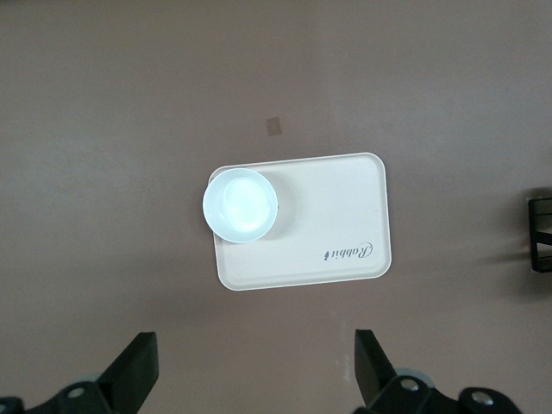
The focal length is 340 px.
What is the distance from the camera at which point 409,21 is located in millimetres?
562

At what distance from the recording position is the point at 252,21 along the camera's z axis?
1.851ft

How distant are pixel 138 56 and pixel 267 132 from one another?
0.257m

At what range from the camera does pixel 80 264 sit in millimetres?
597

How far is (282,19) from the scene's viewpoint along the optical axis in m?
0.564

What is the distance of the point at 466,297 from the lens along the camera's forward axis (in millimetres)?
596

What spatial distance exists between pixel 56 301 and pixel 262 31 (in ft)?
1.979

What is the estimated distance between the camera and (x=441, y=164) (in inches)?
22.82

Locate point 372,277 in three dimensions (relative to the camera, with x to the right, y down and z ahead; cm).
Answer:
(16.6, 11.8, 59.4)

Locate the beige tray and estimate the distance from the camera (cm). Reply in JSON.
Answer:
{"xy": [337, 223], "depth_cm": 58.8}

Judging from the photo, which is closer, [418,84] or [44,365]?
[418,84]

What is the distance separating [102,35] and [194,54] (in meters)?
0.162

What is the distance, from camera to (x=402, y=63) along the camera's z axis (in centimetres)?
56.7

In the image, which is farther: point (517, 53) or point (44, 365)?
point (44, 365)

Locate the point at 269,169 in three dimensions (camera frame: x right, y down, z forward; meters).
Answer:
(-0.016, -0.072, 0.581)

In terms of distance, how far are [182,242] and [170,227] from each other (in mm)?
35

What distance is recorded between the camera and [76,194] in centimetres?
58.8
